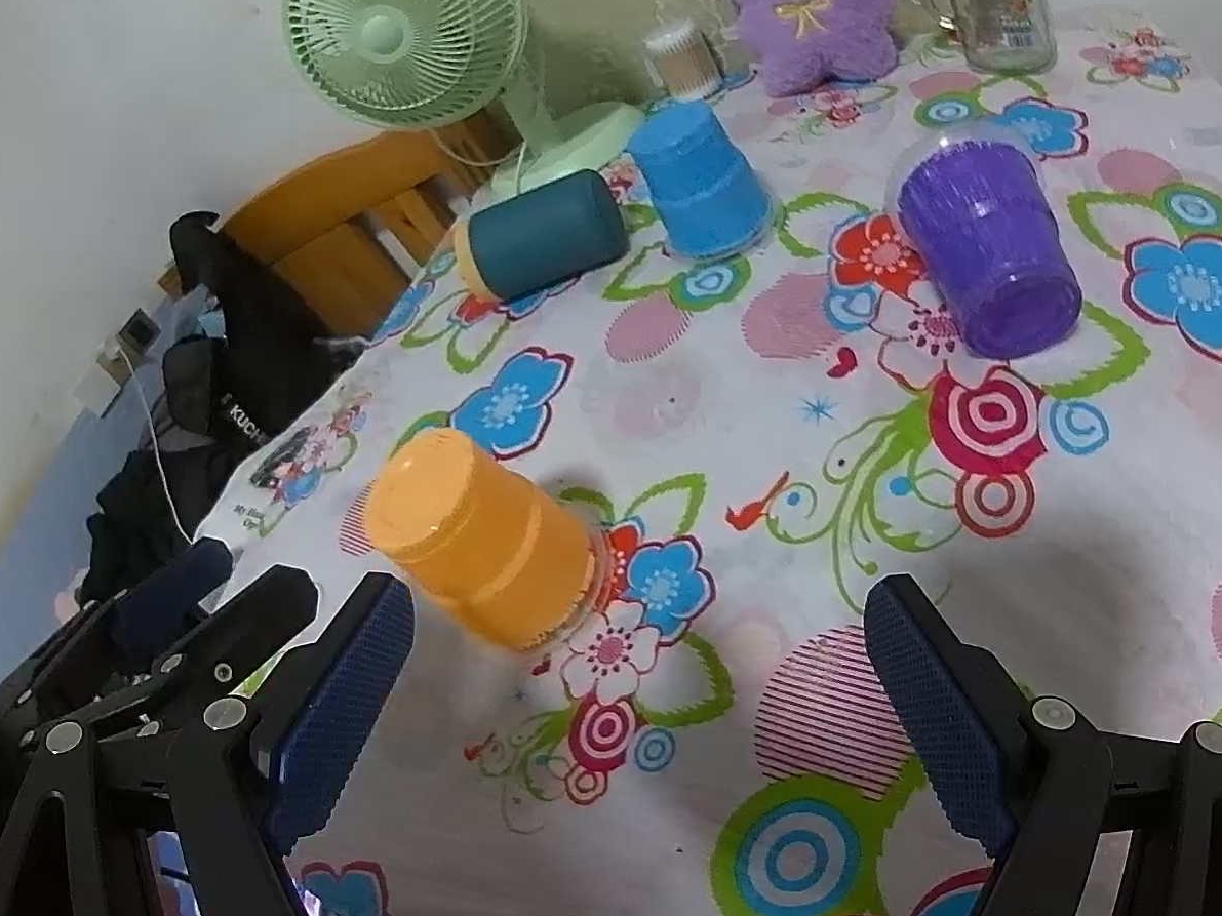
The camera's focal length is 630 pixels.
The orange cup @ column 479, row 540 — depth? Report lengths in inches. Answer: approximately 8.2 in
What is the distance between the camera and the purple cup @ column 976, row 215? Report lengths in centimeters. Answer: approximately 21.1 cm
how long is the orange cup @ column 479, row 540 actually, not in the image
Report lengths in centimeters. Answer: approximately 9.4 cm
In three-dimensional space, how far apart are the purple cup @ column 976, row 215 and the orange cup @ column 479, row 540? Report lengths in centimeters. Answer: approximately 22.0 cm
